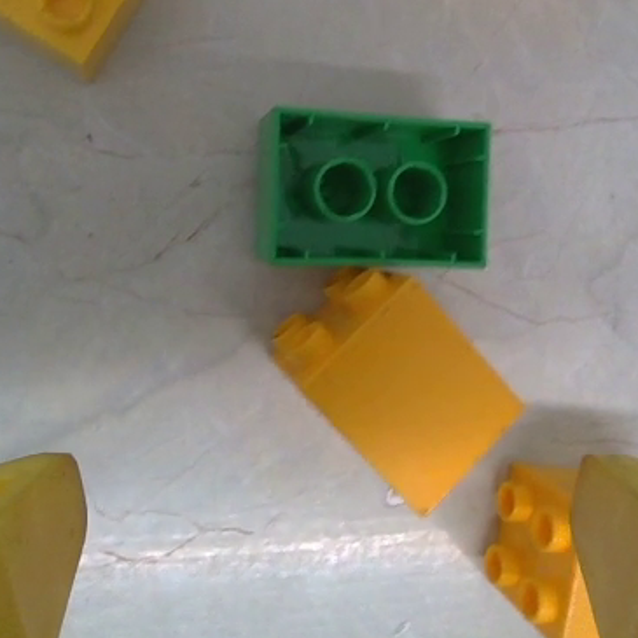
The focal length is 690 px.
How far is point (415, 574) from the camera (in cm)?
17.0
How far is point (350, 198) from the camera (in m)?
0.15
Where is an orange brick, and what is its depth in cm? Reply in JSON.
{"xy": [395, 387], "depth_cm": 13.5}
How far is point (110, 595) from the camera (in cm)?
15.2
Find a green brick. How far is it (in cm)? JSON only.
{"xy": [378, 187], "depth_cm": 14.7}
